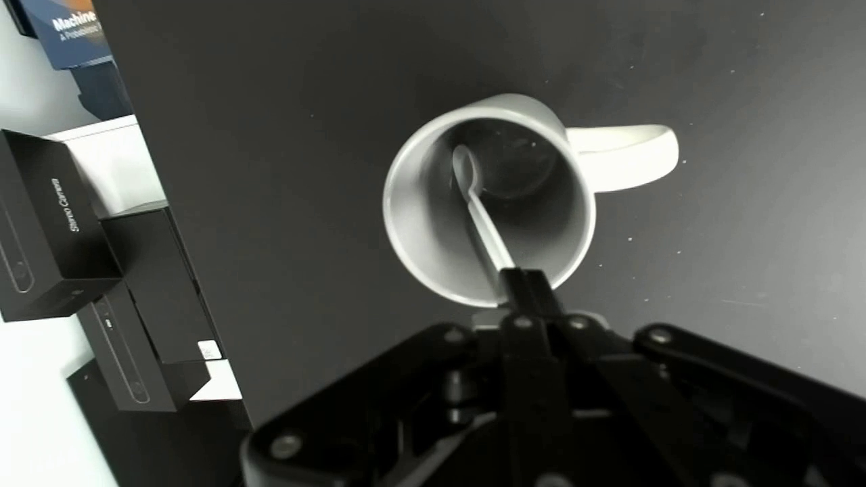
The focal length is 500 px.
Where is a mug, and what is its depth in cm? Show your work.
Pixel: (597, 159)
Edge pixels: (448, 112), (588, 247)
Apparent size = sqrt((588 - 448)^2 + (247 - 112)^2) = 194 px
Actual size: about 7.4 cm
Distance from the camera = focal length * actual size / apparent size = 500 * 7.4 / 194 = 19.1 cm
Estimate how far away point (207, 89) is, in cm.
34.3
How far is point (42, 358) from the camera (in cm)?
67.8
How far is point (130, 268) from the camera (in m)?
0.600
